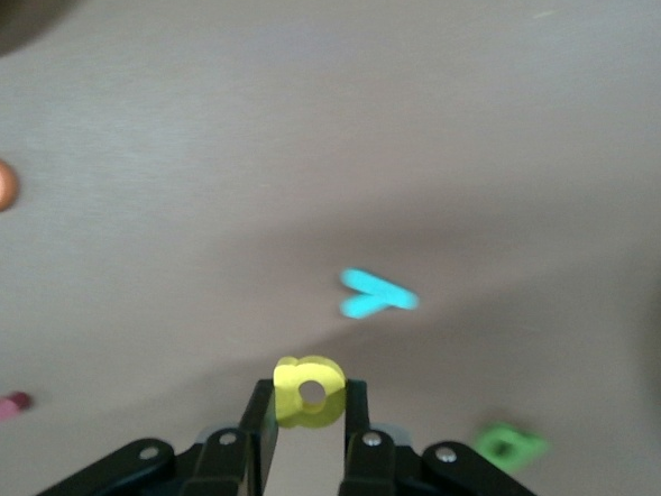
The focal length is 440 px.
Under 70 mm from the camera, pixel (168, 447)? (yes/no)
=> no
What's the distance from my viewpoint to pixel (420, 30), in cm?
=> It's roughly 19.9 cm from the lens.
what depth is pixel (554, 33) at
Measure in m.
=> Depth: 0.203 m.
